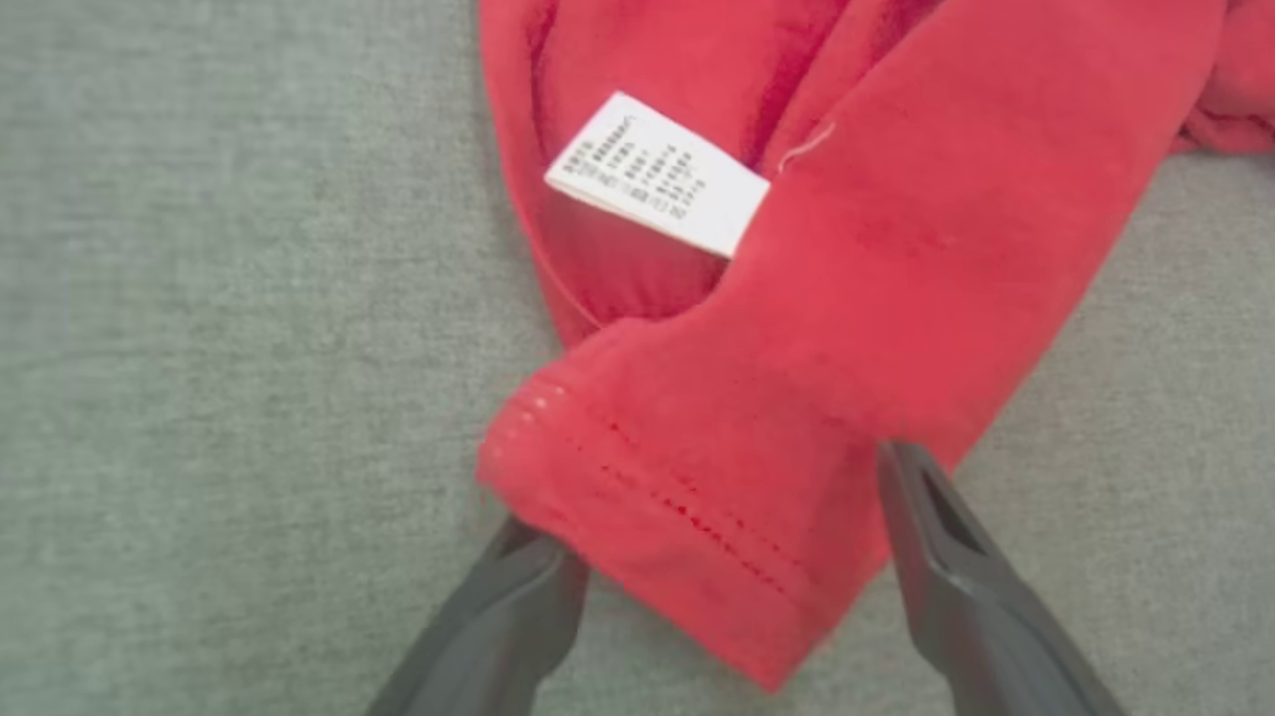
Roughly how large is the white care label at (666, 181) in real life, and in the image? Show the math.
Physical size: about 3.4 cm
Opposite edges: (578, 134), (748, 226)
Size in the image = sqrt((748 - 578)^2 + (226 - 134)^2) = 193 px
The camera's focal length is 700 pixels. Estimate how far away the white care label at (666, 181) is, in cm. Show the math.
Distance from the camera = focal length * physical size / size in the image = 700 * 3.4 / 193 = 12.3 cm
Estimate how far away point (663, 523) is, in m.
0.10
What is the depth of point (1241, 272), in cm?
20.2
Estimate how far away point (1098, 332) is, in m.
0.17
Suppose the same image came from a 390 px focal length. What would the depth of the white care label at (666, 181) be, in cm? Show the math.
Distance from the camera = focal length * physical size / size in the image = 390 * 3.4 / 193 = 6.9 cm
